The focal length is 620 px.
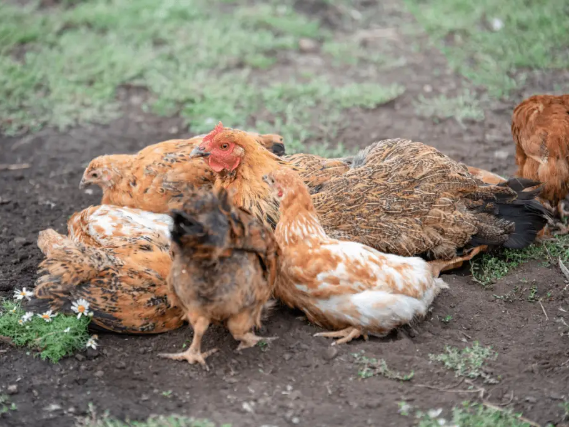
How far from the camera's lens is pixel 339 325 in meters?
4.19

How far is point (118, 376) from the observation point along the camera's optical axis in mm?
3913

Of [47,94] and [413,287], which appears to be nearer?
[413,287]

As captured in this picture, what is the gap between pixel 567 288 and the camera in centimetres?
461

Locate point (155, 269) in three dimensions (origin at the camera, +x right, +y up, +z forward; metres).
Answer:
(-0.91, -0.40, 4.40)

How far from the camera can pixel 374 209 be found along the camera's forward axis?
4.65 m

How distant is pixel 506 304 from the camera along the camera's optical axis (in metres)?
4.54

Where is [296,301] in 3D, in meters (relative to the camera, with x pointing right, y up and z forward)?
(0.09, -0.60, 4.27)

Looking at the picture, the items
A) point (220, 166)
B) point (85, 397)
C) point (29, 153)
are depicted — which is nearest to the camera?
point (85, 397)

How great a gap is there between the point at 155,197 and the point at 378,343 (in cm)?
232

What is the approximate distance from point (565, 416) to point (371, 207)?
1882 mm

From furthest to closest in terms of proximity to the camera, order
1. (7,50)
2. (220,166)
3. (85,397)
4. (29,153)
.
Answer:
1. (7,50)
2. (29,153)
3. (220,166)
4. (85,397)

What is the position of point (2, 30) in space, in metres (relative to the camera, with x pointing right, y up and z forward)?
(-3.99, 2.59, 8.76)

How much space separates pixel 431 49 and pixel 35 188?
5.55 m

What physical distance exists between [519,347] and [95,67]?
251 inches

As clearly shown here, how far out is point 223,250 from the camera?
368 centimetres

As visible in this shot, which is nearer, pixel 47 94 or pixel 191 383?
pixel 191 383

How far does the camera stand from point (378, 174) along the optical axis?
15.8 feet

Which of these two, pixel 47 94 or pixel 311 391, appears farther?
pixel 47 94

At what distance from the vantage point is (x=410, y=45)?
29.1 feet

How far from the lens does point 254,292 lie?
12.8 feet

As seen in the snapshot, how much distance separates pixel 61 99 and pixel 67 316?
4.32 meters

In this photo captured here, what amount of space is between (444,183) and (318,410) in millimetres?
2106
